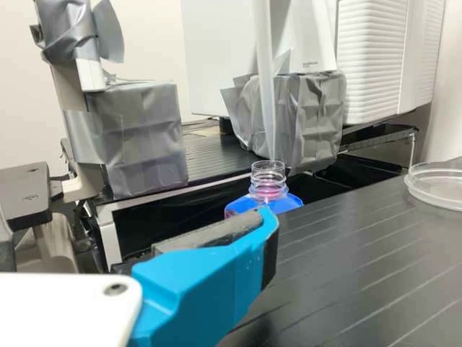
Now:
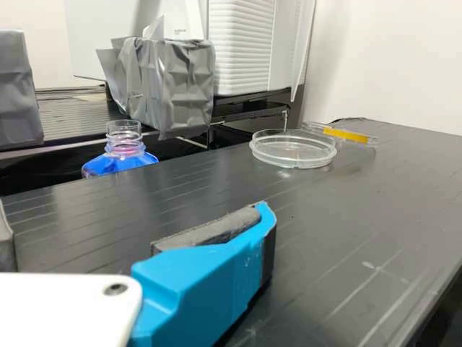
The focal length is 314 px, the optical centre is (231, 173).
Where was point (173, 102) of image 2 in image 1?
[304, 136]
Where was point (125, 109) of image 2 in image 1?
[247, 144]
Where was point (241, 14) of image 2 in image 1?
[374, 38]
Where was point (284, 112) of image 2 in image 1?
[412, 135]
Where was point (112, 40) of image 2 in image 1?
[235, 79]
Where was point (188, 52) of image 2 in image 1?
[320, 84]
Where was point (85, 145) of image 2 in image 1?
[219, 184]
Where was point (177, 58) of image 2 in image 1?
[310, 92]
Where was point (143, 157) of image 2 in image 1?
[286, 198]
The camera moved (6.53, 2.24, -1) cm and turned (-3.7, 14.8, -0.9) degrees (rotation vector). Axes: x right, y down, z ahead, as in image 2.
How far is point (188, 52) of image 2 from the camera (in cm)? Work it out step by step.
Same point in image 1: (320, 84)
Lens distortion: small
With the camera's turn undone = (320, 84) rotated by (3.7, -14.8, 0.9) degrees = (239, 66)
Disparity in x = 239 - 188 = 51 px
Pixels from centre = 239 - 231 = 8 px
Depth = (focal length * move right - pixels from centre * move ahead) / disparity = (314 * 6.53 - 8 * (-1)) / 51 = (2050.42 - (-8)) / 51 = 2058.42 / 51 = 40.4 cm
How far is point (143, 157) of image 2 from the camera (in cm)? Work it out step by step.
Same point in image 1: (286, 198)
Lens distortion: small
With the camera's turn undone = (286, 198) rotated by (3.7, -14.8, 0.9) degrees = (204, 178)
Disparity in x = 204 - 143 = 61 px
Pixels from centre = 204 - 231 = -27 px
Depth = (focal length * move right - pixels from centre * move ahead) / disparity = (314 * 6.53 - (-27) * (-1)) / 61 = (2050.42 - 27) / 61 = 2023.42 / 61 = 33.2 cm
